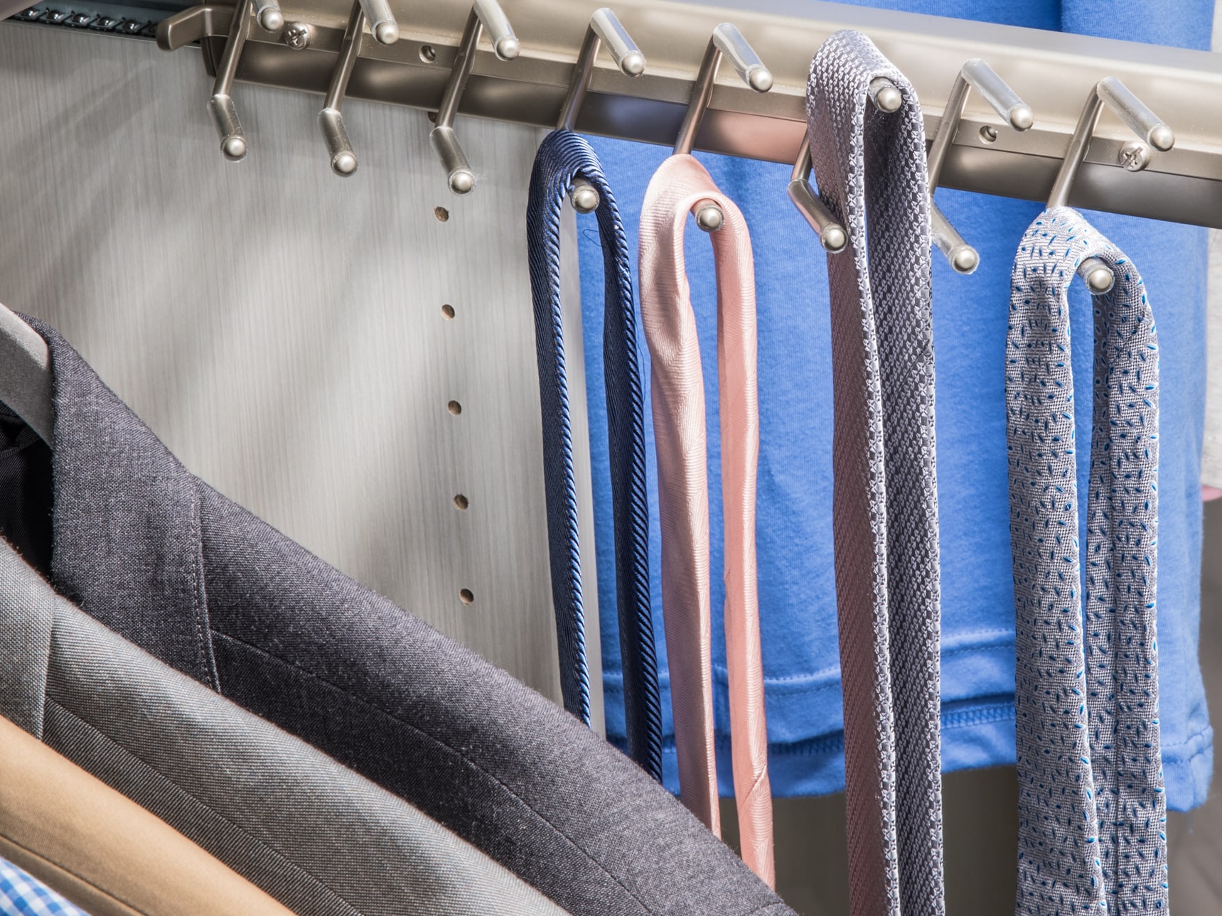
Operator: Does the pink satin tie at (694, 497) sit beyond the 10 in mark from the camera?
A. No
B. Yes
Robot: B. Yes
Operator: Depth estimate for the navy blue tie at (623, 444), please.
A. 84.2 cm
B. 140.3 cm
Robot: A. 84.2 cm
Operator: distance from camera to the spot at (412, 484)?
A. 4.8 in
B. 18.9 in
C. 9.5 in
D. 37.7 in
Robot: D. 37.7 in
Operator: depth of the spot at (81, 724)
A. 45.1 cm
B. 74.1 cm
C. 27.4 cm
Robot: B. 74.1 cm
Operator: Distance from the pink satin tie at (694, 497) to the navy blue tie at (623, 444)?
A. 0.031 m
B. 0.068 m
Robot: A. 0.031 m
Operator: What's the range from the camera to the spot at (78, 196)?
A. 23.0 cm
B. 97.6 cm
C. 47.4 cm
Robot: B. 97.6 cm
